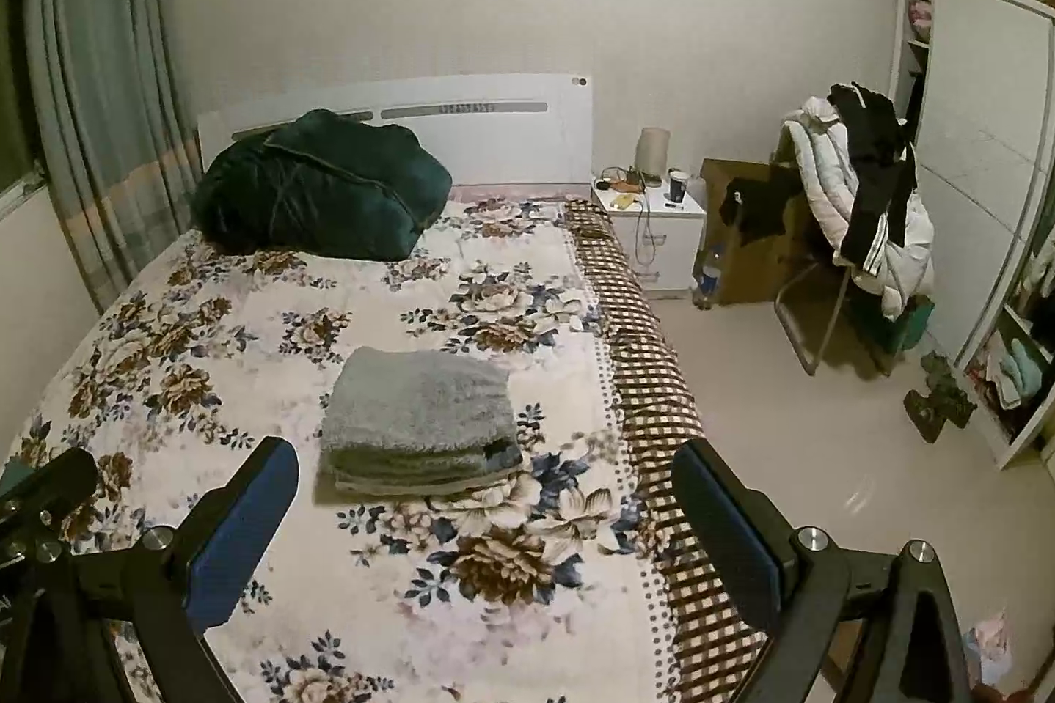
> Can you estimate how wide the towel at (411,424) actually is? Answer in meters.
The towel at (411,424) measures 0.297 meters across.
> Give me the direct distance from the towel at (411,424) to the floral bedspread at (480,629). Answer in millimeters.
The towel at (411,424) and the floral bedspread at (480,629) sit about 333 millimeters from each other.
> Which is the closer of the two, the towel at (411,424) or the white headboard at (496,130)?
From the camera's viewpoint, the closer of the towel at (411,424) and the white headboard at (496,130) is the towel.
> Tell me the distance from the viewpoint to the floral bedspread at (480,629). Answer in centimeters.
The range from the camera to the floral bedspread at (480,629) is 53.2 centimeters.
